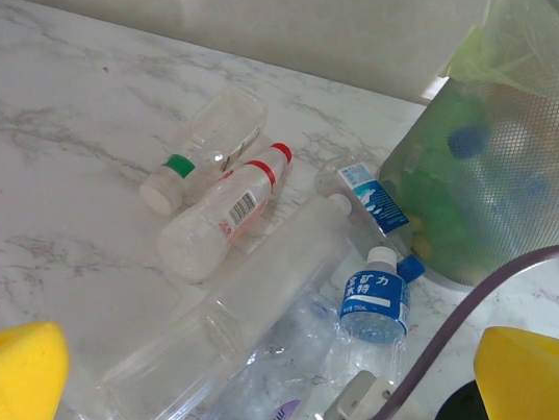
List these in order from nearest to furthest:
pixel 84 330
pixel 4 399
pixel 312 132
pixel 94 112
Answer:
pixel 4 399 < pixel 84 330 < pixel 94 112 < pixel 312 132

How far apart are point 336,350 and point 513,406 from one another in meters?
0.326

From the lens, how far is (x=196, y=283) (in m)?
0.379

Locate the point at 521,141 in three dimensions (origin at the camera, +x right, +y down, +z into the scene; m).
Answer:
(0.205, -0.058, 0.351)

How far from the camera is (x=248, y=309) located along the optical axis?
32.9 centimetres

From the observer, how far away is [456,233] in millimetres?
437

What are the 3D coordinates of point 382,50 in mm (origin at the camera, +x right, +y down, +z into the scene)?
(160, -248, 642)

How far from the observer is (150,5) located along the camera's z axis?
1.774 feet

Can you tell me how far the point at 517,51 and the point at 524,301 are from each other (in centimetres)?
34.9

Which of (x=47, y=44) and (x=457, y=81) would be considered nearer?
(x=457, y=81)

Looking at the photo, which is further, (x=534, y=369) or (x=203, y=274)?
(x=203, y=274)

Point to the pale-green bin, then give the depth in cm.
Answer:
[498,148], 37.0 cm

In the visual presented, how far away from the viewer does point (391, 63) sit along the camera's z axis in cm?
66.5

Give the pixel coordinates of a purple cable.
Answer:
(456,316)

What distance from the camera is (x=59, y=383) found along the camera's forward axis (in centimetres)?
9.0

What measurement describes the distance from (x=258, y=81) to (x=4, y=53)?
306 millimetres

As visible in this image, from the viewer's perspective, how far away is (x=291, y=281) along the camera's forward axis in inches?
14.39

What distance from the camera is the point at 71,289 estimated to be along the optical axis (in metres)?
0.333

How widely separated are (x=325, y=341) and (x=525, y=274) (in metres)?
0.343
